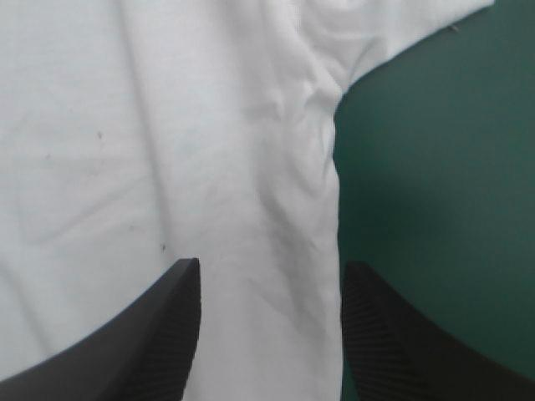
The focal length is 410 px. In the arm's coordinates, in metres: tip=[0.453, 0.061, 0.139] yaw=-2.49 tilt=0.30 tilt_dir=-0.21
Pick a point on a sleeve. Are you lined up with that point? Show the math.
Sleeve: at (354, 35)
Spot straight below the gripper: (293, 242)
Error right in the image ≈ 0.020 m
Error up in the image ≈ 0.083 m
Image right, in the arm's axes = (cos(yaw), sin(yaw)) = (cos(-2.49), sin(-2.49)) = (-0.795, -0.606)
Image up, in the arm's axes = (-sin(yaw), cos(yaw)) = (0.606, -0.795)
Move = error right * image right + error up * image up = 0.020 * (-0.795, -0.606) + 0.083 * (0.606, -0.795) = (0.034, -0.078) m
Target = tip + move = (0.453, 0.061) + (0.034, -0.078) = (0.487, -0.017) m
Distance to move = sqrt(0.034^2 + (-0.078)^2) = 0.085 m
Lined up (within 0.02 m)? 0.085 >= 0.02, so no
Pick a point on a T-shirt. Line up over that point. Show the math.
T-shirt: at (168, 127)
Spot straight below the gripper: (293, 242)
Error right in the image ≈ -0.055 m
Error up in the image ≈ 0.047 m
Image right, in the arm's axes = (cos(yaw), sin(yaw)) = (cos(-2.49), sin(-2.49)) = (-0.795, -0.606)
Image up, in the arm's axes = (-sin(yaw), cos(yaw)) = (0.606, -0.795)
Move = error right * image right + error up * image up = -0.055 * (-0.795, -0.606) + 0.047 * (0.606, -0.795) = (0.072, -0.004) m
Target = tip + move = (0.453, 0.061) + (0.072, -0.004) = (0.525, 0.057) m
Distance to move = sqrt(0.072^2 + (-0.004)^2) = 0.072 m
Lined up before moving (within 0.02 m)? 0.072 >= 0.02, so no
